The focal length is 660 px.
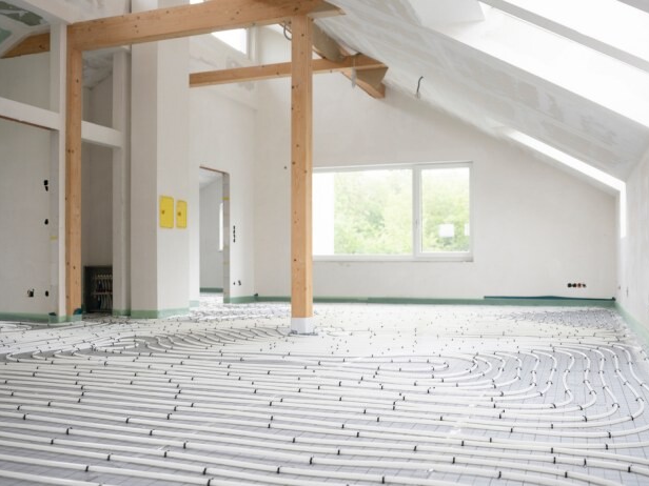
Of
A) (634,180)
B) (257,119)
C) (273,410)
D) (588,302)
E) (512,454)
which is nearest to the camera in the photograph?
(512,454)

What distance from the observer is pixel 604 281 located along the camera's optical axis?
31.2 feet

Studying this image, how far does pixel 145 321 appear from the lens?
297 inches

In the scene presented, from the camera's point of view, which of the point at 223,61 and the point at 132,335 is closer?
the point at 132,335

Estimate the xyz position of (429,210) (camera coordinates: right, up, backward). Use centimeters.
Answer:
(168, 52, -1056)

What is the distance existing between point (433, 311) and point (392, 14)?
475 centimetres

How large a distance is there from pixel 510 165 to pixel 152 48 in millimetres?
5356

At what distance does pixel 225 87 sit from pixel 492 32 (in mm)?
6807

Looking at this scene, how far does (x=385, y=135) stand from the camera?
10.7 metres

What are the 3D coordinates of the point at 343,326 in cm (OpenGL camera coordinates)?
(21, -87, -691)

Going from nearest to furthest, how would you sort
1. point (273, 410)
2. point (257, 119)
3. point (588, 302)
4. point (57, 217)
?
1. point (273, 410)
2. point (57, 217)
3. point (588, 302)
4. point (257, 119)

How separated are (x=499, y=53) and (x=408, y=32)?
1142 millimetres

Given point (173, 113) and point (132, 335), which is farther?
point (173, 113)

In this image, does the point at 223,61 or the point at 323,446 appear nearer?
the point at 323,446

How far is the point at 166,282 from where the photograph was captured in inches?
317

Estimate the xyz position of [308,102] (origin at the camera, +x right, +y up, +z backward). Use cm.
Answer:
(-15, 131, -621)

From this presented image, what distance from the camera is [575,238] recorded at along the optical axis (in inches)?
380

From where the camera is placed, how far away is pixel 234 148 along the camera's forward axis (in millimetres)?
10825

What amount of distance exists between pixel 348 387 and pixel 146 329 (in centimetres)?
352

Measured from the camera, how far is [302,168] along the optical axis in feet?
20.0

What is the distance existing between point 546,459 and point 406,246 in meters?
8.54

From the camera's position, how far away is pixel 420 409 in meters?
3.05

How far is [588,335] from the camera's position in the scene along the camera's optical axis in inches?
231
